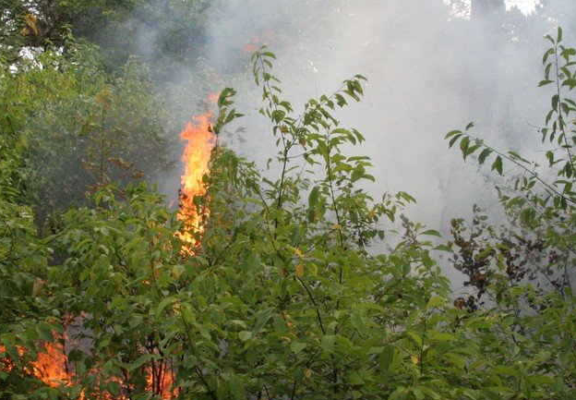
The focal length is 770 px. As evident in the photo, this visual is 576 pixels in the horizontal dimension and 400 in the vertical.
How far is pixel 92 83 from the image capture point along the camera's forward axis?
1343cm

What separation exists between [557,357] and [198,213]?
80.2 inches

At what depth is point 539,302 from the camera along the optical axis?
13.1ft

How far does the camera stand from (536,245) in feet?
24.3

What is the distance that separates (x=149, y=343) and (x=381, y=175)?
10981 millimetres

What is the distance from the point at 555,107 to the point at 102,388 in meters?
2.43

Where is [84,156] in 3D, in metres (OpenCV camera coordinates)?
(-2.40, -0.51, 9.07)

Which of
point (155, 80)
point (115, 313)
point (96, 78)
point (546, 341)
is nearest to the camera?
point (115, 313)

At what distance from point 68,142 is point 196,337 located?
6.90 meters

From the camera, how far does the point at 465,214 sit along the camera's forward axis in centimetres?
1326

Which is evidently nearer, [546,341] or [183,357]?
[183,357]

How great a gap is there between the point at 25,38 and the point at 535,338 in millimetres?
21285

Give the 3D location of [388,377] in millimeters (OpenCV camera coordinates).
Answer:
(379, 671, 2901)

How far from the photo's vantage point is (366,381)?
118 inches

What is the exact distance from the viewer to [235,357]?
3238 millimetres

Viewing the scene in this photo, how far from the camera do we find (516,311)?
4.09m

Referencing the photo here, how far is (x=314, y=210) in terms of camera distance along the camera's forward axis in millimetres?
3642

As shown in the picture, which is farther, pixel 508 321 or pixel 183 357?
pixel 508 321

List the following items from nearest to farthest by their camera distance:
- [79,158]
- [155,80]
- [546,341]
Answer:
[546,341]
[79,158]
[155,80]

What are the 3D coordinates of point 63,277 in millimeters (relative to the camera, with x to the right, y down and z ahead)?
(-1113, 384, 3781)

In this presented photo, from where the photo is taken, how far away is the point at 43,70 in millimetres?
12888

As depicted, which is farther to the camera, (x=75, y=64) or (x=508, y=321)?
(x=75, y=64)

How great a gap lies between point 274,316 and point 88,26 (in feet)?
61.6
